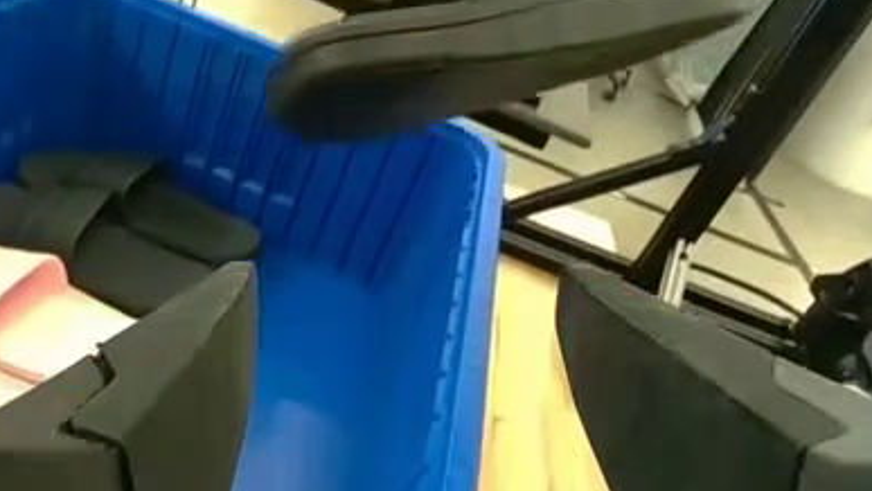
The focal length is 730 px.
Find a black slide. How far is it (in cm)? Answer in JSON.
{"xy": [165, 215], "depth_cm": 66.6}
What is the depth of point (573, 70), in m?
0.242
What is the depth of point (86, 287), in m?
0.571
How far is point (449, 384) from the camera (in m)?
0.380
